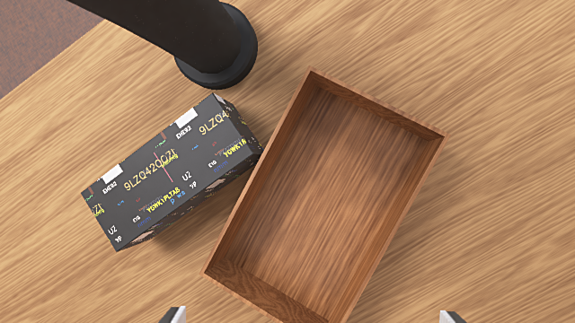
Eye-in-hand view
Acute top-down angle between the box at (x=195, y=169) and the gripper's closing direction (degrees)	36°
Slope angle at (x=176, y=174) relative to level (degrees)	0°
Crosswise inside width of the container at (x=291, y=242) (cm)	13 cm
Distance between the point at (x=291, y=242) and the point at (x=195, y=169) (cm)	13 cm
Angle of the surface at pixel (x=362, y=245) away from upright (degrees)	89°
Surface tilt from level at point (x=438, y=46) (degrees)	0°
